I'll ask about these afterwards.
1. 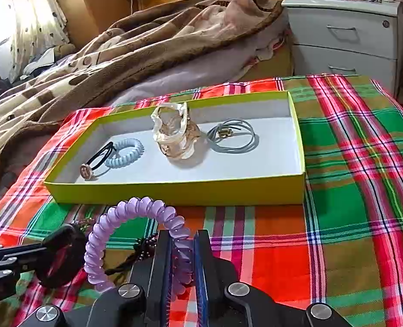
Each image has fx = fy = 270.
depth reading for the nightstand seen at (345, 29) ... 0.665 m
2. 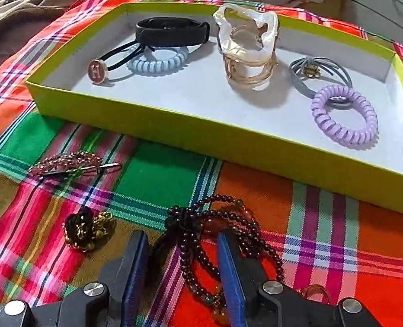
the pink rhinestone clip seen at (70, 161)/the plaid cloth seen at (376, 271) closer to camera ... The plaid cloth
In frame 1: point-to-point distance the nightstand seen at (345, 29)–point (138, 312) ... 0.892 m
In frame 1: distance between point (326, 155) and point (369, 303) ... 0.156 m
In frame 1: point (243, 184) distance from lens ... 0.205 m
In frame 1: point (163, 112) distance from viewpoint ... 0.323 m
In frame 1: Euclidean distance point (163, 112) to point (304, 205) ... 0.200 m
